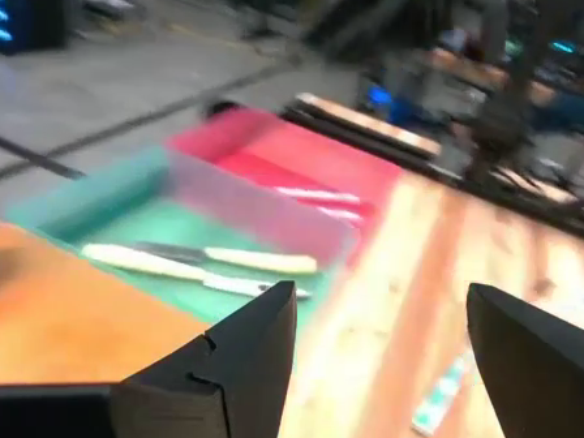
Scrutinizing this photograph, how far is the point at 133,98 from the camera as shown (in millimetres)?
2640

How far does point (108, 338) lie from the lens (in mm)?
348

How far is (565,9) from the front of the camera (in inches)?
20.46

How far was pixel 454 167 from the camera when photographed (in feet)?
2.356

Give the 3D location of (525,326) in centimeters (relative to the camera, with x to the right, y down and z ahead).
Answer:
(4.3, 2.0, 7.3)

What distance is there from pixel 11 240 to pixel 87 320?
0.082 metres

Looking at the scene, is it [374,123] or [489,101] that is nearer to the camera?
[489,101]

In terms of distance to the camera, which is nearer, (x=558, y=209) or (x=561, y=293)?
(x=561, y=293)

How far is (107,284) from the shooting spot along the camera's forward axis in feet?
1.047

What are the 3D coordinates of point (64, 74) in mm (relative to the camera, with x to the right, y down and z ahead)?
(-1353, -865, 2721)

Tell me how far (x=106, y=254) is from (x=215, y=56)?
135.36 inches

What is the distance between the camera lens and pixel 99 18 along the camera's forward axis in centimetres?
358.4

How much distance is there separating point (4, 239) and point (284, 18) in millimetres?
4897

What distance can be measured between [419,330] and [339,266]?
104 mm

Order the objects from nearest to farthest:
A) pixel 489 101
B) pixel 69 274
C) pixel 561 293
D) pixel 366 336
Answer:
pixel 69 274
pixel 366 336
pixel 561 293
pixel 489 101

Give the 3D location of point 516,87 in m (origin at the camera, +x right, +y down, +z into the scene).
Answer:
(0.332, -0.194, 0.589)

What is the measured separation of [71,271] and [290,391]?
0.189 metres

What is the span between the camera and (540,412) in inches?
2.69

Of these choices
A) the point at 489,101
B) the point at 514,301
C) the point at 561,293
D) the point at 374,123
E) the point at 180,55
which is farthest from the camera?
the point at 180,55

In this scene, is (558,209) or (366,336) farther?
(558,209)

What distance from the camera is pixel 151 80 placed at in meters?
2.912

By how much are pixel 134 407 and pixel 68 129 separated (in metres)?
2.452

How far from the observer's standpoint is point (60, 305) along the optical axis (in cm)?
36.2
